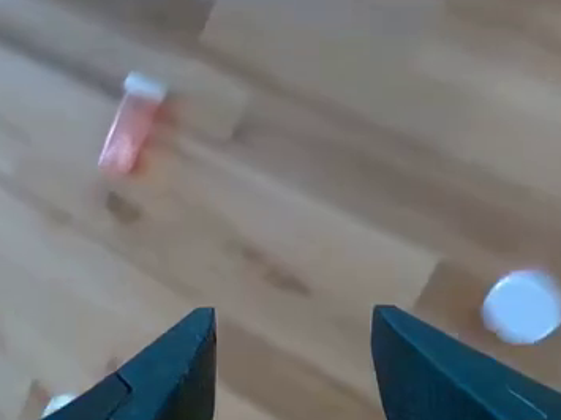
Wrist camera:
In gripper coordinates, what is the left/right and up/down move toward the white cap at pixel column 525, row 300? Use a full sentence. In the tool frame, pointing the fingers straight at the white cap at pixel column 525, row 300 calls for a shift of 96 millimetres right and 37 millimetres down.
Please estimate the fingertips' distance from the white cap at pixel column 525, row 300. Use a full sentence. The distance separating the white cap at pixel column 525, row 300 from the fingertips is 132 millimetres.
